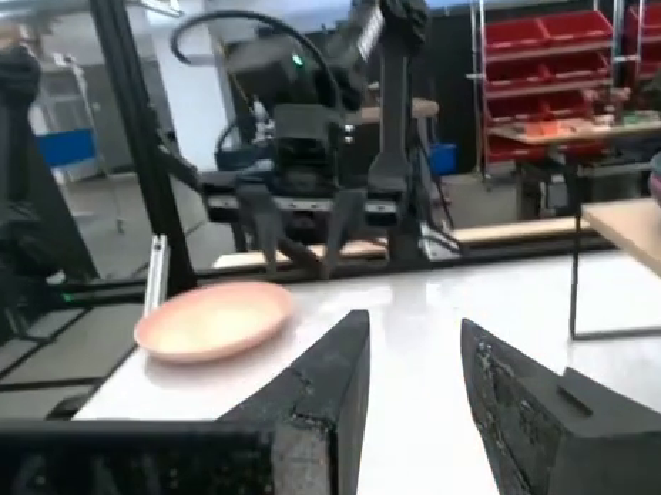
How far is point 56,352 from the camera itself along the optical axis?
7.910ft

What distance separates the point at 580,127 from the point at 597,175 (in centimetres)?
37.4

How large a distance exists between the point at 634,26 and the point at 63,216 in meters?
4.135

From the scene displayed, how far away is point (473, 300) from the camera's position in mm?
557

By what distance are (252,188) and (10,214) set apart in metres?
0.463

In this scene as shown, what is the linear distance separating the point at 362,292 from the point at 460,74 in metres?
3.424

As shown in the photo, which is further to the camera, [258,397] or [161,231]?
[161,231]

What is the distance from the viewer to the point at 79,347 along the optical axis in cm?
242.5

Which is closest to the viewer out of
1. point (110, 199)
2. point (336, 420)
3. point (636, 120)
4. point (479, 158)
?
point (336, 420)

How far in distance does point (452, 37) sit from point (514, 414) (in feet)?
12.926

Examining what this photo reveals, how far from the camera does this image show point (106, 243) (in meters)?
3.643

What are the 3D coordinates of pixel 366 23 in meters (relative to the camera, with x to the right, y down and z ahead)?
(0.045, -0.272, 0.554)

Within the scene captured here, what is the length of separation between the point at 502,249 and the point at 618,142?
241.6cm

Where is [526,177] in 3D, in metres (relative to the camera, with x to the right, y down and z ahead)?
(1.186, -0.425, 2.694)

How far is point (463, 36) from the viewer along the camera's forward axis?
3489 millimetres

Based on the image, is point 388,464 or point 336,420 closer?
point 336,420

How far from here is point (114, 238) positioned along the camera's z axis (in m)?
3.723

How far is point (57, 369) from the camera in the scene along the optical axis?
7.332 feet

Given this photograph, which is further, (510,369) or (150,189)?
(150,189)

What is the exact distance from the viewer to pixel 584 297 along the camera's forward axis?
0.521 m

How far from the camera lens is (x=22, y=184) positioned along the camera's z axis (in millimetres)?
665

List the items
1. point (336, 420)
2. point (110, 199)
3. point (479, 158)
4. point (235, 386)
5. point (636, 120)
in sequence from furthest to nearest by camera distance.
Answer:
point (110, 199) > point (479, 158) > point (636, 120) > point (235, 386) > point (336, 420)

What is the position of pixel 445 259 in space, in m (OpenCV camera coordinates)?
(0.167, 0.018, 0.658)
